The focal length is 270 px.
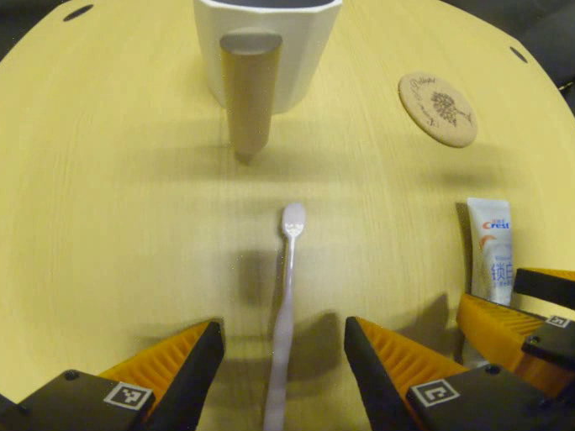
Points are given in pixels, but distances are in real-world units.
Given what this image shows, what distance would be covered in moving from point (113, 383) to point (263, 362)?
3.94 inches

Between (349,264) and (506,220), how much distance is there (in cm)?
13.0

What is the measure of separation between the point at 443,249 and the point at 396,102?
0.470ft

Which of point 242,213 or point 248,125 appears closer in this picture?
point 248,125

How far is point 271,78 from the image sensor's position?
3.63 inches

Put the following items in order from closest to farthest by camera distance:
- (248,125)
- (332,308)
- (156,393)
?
(156,393)
(248,125)
(332,308)

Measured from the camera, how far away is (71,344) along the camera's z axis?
123 millimetres

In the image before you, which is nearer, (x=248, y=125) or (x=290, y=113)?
(x=248, y=125)

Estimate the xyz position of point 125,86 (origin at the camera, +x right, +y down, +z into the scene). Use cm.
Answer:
(-13.2, -12.1, 16.8)

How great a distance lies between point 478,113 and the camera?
8.56 inches

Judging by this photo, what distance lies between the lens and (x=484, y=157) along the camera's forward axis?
0.673ft

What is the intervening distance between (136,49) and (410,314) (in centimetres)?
34.5

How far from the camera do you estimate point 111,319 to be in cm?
13.5

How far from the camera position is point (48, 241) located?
137 mm

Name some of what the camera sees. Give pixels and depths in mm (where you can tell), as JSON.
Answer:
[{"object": "coaster", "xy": [438, 109], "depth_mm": 204}, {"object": "white cup", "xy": [266, 32]}, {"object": "wooden desktop", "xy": [90, 217], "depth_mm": 146}, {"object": "pale toothbrush", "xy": [284, 309], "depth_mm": 147}]

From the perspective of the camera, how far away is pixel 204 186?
6.39 inches

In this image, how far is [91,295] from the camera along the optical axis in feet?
0.445

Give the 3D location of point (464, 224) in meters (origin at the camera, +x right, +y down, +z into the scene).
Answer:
(0.144, 0.009, 0.185)
